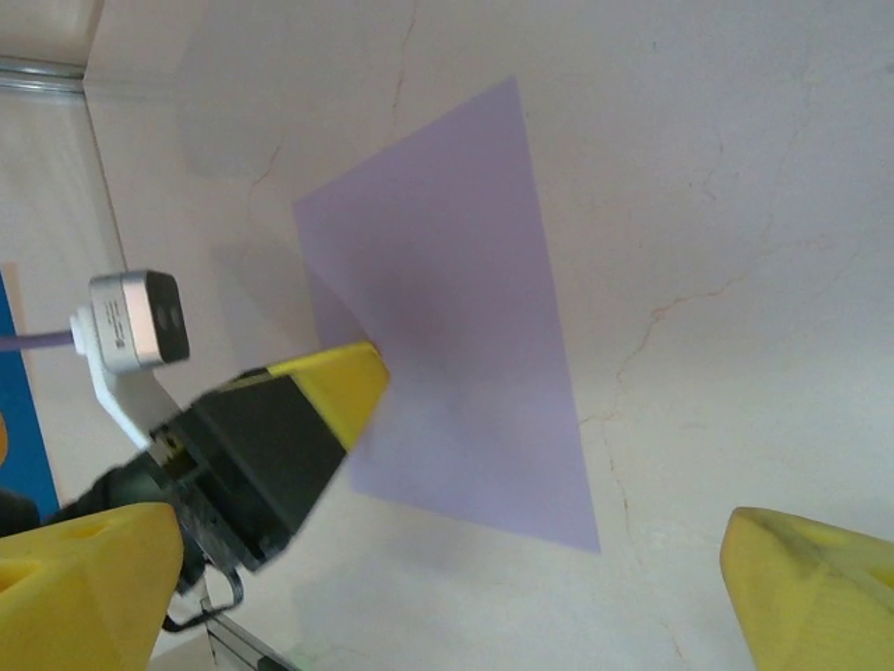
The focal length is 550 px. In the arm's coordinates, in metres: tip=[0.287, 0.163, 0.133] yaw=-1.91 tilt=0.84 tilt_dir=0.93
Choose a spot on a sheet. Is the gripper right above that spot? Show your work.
Sheet: pixel (461, 322)
Going straight down, the gripper lands at: (731, 379)
Gap right in the picture ~ -0.122 m
Gap up in the picture ~ -0.002 m
Picture right, in the arm's axes = (cos(yaw), sin(yaw)) = (cos(-1.91), sin(-1.91)) = (-0.333, -0.943)
Picture up, in the arm's axes = (-sin(yaw), cos(yaw)) = (0.943, -0.333)
Move = gap right * picture right + gap up * picture up = -0.122 * (-0.333, -0.943) + (-0.002) * (0.943, -0.333) = (0.039, 0.116) m
Goal = tip + move = (0.287, 0.163) + (0.039, 0.116) = (0.326, 0.279) m
Length of the move = sqrt(0.039**2 + 0.116**2) = 0.122 m
Lined up (within 0.02 m)? 0.122 >= 0.02, so no
